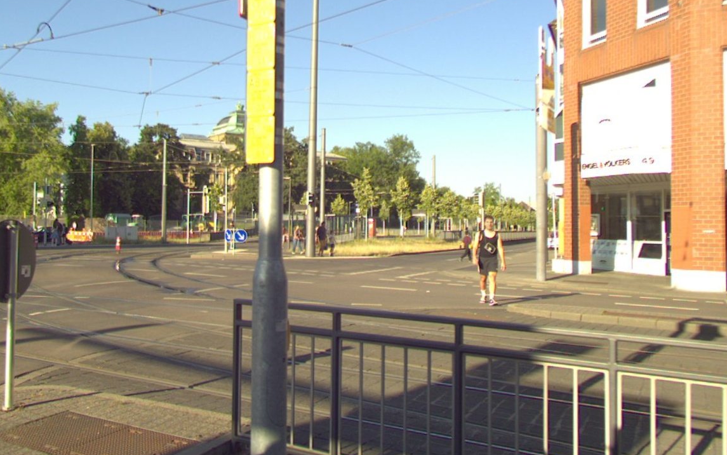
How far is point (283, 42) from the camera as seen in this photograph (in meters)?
2.70

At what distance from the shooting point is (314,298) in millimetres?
13558

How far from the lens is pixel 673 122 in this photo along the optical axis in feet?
64.6

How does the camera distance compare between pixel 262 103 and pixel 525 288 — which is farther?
pixel 525 288

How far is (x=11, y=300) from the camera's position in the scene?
37.5 feet

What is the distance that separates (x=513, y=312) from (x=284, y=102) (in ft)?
31.3

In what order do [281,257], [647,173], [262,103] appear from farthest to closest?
[281,257] > [647,173] > [262,103]

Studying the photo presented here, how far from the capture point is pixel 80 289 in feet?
45.8

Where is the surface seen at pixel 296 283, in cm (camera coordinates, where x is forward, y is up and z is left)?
(1797, -152, 195)

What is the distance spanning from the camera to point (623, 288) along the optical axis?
19.4 m

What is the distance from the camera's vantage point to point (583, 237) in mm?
43447

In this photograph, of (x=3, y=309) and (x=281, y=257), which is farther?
(x=281, y=257)

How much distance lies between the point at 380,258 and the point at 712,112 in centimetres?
1911

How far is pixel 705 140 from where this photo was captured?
19009 mm

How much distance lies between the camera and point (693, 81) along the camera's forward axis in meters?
19.1

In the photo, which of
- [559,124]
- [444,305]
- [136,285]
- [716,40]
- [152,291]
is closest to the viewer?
[444,305]

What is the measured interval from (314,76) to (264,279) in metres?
15.5

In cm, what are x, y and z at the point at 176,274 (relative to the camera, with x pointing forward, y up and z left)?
(1952, -145, 593)

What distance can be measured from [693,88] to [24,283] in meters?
18.9

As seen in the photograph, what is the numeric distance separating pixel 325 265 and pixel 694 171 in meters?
13.7

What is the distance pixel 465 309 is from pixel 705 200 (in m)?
10.2

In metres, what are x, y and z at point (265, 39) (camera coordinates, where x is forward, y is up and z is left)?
(2.69, 0.79, 0.43)

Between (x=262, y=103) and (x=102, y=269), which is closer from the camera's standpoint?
(x=262, y=103)
